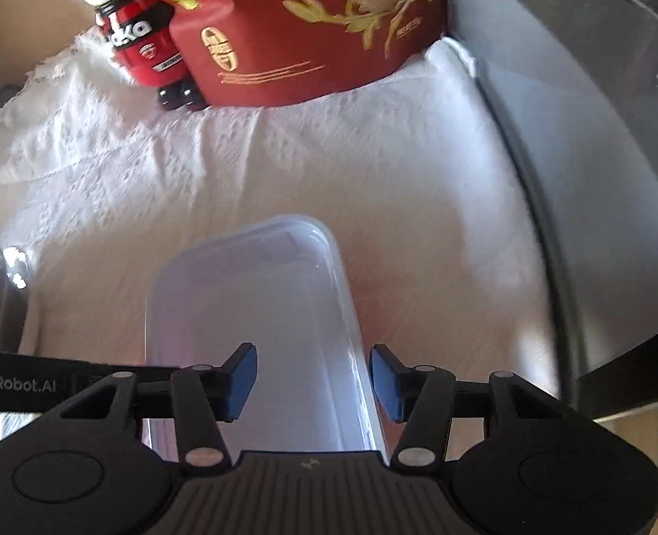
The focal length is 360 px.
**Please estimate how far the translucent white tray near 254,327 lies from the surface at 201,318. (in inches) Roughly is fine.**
about 1 in

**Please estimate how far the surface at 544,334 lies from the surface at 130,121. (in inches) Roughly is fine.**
about 17 in

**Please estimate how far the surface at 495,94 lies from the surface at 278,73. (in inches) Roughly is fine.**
about 7 in

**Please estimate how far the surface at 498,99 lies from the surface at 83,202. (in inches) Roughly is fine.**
about 16 in

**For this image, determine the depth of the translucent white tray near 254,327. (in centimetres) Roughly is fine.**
about 18 cm

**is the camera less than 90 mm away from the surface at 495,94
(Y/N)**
N

